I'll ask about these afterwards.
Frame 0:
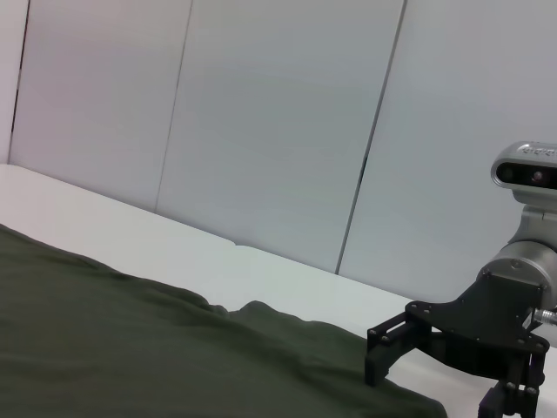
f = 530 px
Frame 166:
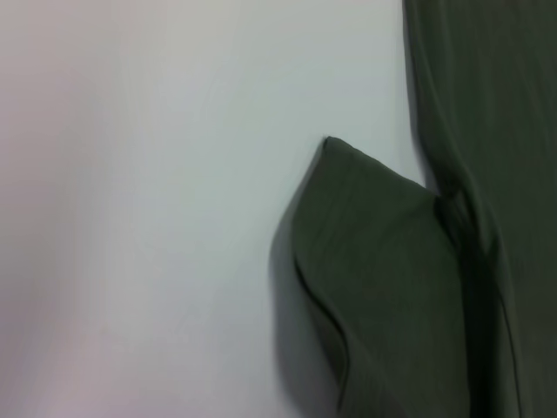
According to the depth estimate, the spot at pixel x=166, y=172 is nineteen centimetres from the camera.
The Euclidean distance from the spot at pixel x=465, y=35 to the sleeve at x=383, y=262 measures seventeen centimetres.
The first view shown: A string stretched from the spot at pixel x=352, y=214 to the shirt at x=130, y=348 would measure forty-six centimetres.
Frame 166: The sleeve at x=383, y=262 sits twenty-three centimetres from the camera.
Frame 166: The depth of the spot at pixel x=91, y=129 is eighteen centimetres.
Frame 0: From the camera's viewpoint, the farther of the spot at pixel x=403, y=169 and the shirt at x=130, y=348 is the spot at pixel x=403, y=169.
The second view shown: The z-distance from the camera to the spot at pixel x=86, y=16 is twenty centimetres.
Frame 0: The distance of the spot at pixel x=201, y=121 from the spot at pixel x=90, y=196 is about twenty-seven centimetres.
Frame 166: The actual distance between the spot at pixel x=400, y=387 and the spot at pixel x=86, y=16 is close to nineteen centimetres.
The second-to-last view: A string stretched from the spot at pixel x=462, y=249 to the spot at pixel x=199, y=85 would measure fifty-one centimetres.
